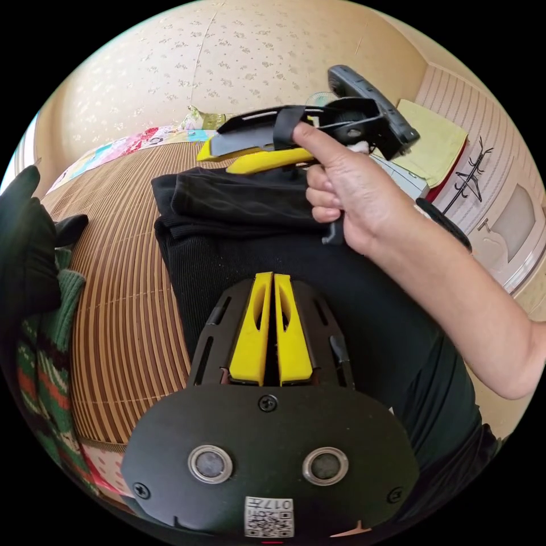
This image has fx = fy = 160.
what's the real distance pixel (x=398, y=169) to pixel (x=313, y=342)
In m, please. A rough figure will do. Tell me briefly.
Answer:
distance from pixel (x=398, y=169) to pixel (x=313, y=342) is roughly 2.29 metres
Estimate depth: pixel (x=288, y=340). In m, please. A rough figure will do. Tell me briefly.
Answer:
Pixel (x=288, y=340) sits 0.08 metres from the camera.
depth from camera for pixel (x=141, y=273)
In m, please. A rough figure will do. Tell me briefly.
Answer:
The distance from the camera to pixel (x=141, y=273) is 0.14 metres.
What's the 3D distance pixel (x=156, y=368) to pixel (x=355, y=401), in m? A rough figure will do. Tell me briefly.
Answer:
The actual distance between pixel (x=156, y=368) and pixel (x=355, y=401) is close to 0.14 metres.
Camera distance of pixel (x=156, y=368), in m? A rough figure will do. Tell me briefly.
Answer:
Pixel (x=156, y=368) is at a depth of 0.10 metres.
Can you measure pixel (x=288, y=340) to pixel (x=141, y=273), in m? A rough figure will do. Tell me briefly.
Answer:
As the crow flies, pixel (x=288, y=340) to pixel (x=141, y=273) is 0.17 metres.
